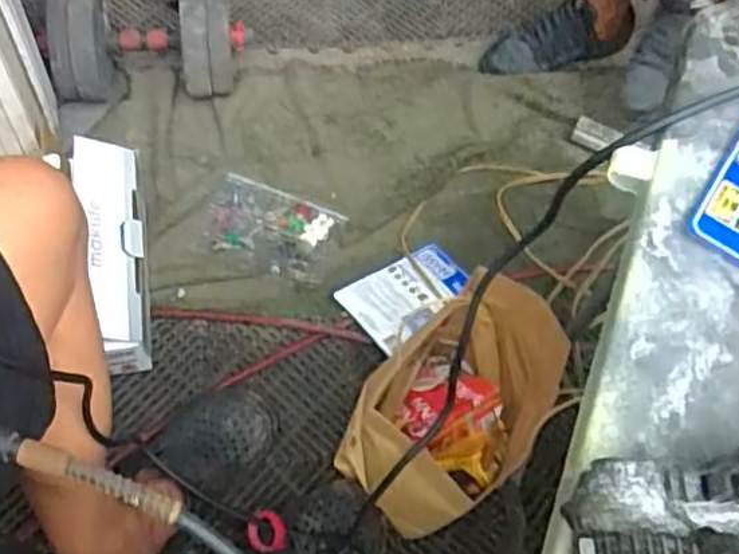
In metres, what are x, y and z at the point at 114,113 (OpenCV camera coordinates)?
(-0.431, -0.276, 1.254)

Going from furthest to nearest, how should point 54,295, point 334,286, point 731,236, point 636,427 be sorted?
point 334,286 → point 54,295 → point 731,236 → point 636,427

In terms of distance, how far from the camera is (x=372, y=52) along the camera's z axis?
1387mm

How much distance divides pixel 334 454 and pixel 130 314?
31.4 centimetres

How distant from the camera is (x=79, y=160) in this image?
107.3 cm

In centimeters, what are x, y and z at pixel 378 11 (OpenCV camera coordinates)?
(1.2, -48.7, 141.0)

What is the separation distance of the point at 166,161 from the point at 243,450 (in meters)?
0.508

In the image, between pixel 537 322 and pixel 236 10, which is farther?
pixel 236 10

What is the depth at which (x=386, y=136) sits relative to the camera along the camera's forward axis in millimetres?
1280

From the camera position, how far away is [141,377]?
1050mm

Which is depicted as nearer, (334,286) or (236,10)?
(334,286)

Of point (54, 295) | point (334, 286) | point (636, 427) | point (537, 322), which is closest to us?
point (636, 427)

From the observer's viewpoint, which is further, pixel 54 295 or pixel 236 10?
pixel 236 10

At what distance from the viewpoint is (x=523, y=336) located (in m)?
0.931

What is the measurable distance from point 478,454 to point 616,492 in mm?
537

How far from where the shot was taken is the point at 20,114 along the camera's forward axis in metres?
0.987

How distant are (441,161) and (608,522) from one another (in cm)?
93.4

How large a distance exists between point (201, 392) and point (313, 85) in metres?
0.567

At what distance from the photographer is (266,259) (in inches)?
44.98

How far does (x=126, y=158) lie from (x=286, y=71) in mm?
367

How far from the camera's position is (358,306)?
1.119 m

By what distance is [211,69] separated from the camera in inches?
46.89

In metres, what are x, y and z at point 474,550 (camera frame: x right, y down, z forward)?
(0.117, 0.321, 0.973)
